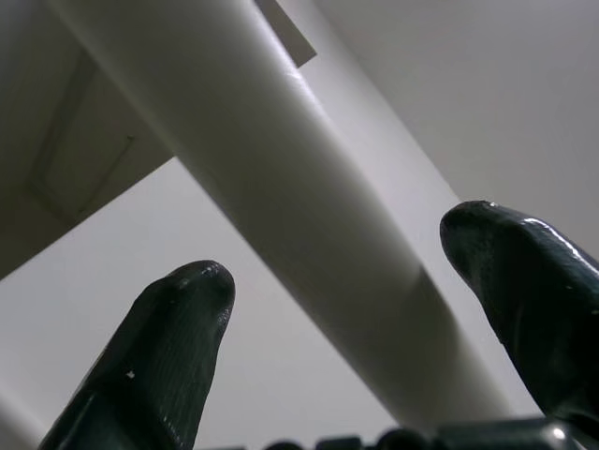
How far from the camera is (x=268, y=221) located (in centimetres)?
8.3

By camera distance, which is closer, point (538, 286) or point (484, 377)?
point (538, 286)

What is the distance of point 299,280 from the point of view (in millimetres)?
86

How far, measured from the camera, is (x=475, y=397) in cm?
9.5

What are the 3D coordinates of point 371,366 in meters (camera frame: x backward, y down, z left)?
(-0.092, 0.035, -0.017)

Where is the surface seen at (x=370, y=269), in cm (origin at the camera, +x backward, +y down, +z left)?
(-8.6, 1.1, -1.6)

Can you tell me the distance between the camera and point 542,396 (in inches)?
2.56

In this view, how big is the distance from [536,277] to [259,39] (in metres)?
0.070

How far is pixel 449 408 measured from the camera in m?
0.092

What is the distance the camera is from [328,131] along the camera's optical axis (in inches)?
3.38

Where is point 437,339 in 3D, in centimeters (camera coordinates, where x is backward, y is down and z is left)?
(-9.0, 2.8, -3.3)

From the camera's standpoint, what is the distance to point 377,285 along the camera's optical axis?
8.6 cm

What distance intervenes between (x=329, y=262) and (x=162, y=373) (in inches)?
1.56

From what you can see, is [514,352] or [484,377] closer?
[514,352]

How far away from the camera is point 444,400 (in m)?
0.092

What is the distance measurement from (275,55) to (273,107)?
0.012 meters

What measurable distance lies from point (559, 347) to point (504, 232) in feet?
0.075

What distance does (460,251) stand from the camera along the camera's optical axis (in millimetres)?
88

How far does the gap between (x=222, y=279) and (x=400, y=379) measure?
4.9 cm

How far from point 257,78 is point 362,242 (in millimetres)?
42
